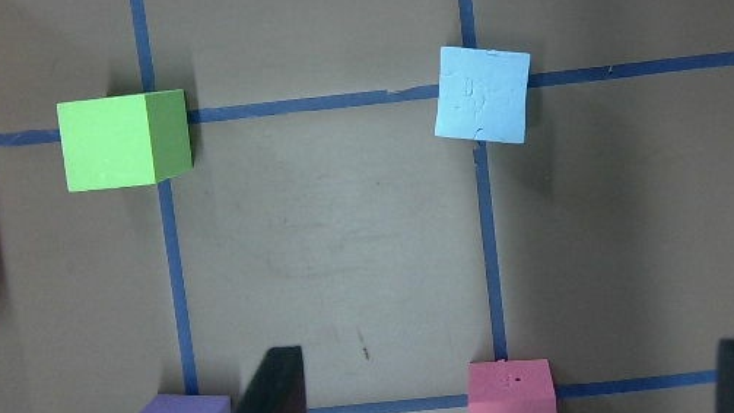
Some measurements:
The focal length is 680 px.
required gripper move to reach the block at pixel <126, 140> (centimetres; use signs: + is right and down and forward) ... -23.1, -0.8, 28.7
